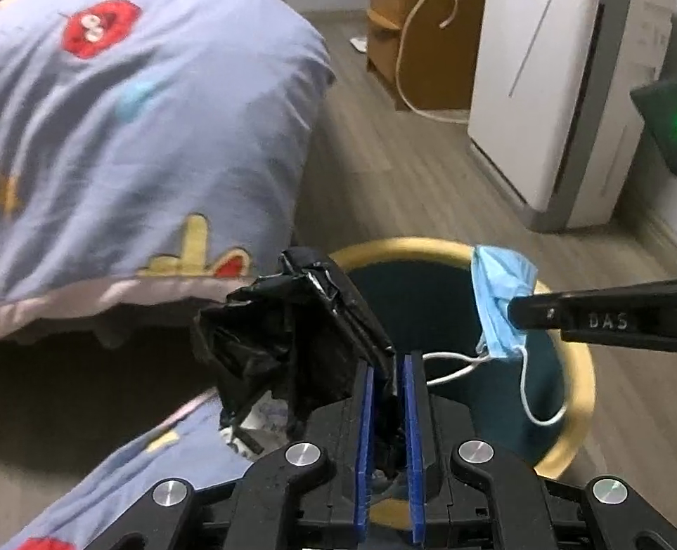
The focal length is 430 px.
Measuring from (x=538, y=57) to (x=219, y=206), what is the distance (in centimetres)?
71.6

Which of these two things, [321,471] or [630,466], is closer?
[321,471]

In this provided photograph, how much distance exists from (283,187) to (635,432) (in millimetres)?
587

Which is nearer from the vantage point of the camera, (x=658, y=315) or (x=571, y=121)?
(x=658, y=315)

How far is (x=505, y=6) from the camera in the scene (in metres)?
0.743

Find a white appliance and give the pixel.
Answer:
[569,81]

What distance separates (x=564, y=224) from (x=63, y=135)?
89.4 cm

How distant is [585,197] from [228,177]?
31.32 inches

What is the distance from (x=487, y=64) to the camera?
2.885ft

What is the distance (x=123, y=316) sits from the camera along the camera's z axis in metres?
0.437

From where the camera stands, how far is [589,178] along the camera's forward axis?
2.482ft

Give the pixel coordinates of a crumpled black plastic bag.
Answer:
(287, 337)

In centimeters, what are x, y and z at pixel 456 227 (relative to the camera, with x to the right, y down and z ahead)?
(23.9, -9.6, 85.3)

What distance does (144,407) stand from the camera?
563mm

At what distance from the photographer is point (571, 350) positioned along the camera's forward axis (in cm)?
30.4

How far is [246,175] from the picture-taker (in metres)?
0.263

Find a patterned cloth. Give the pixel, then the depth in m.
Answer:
(111, 502), 0.246 m

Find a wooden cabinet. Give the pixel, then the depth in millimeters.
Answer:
[428, 31], 1101 millimeters

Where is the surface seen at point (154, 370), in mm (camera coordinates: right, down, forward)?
(-283, 145, 608)

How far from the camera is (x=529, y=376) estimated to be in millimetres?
367

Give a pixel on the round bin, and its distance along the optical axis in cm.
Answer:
(579, 362), 29.3 cm

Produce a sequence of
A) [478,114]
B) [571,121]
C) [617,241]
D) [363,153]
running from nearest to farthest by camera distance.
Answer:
[571,121] → [617,241] → [478,114] → [363,153]

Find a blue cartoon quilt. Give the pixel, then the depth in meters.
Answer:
(62, 137), 0.291 meters
